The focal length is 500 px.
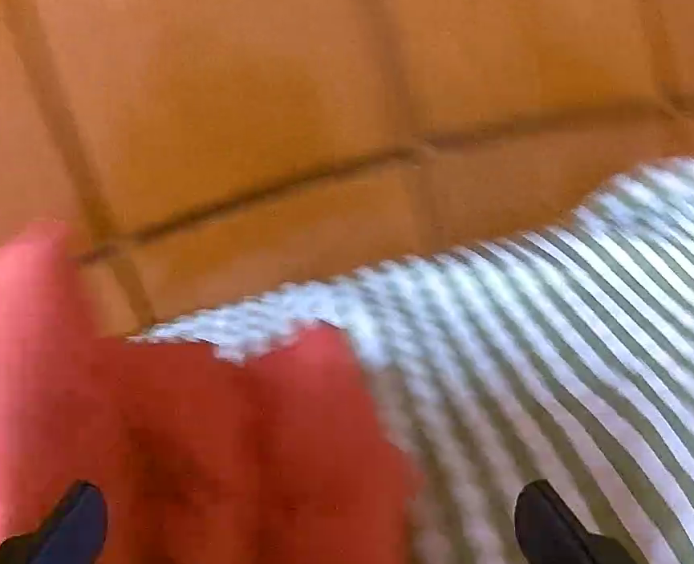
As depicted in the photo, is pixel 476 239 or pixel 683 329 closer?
pixel 683 329

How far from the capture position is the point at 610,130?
571 mm

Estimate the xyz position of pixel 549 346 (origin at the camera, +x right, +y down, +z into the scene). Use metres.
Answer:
(0.163, 0.048, 0.372)

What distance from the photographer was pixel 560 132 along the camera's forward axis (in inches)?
22.36

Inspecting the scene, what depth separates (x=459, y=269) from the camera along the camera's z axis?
1.751 ft

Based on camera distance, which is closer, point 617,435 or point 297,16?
point 617,435

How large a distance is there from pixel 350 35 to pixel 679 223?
17.23 inches

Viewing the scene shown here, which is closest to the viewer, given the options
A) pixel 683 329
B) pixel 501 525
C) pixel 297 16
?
pixel 501 525

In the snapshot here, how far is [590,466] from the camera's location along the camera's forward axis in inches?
9.46

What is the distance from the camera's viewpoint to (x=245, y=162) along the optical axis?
21.28 inches

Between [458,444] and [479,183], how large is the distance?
37.0 cm

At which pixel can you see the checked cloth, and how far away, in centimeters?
[671,374], 28.5 centimeters

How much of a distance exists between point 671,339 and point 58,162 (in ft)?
2.125

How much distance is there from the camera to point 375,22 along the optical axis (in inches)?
20.21

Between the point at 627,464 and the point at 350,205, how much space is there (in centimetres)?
41.4

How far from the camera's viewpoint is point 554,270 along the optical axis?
0.486m

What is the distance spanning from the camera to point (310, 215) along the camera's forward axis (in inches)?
22.25

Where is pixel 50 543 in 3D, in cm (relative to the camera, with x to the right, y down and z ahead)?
(-5.6, 4.9, 7.2)

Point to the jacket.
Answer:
(229, 518)
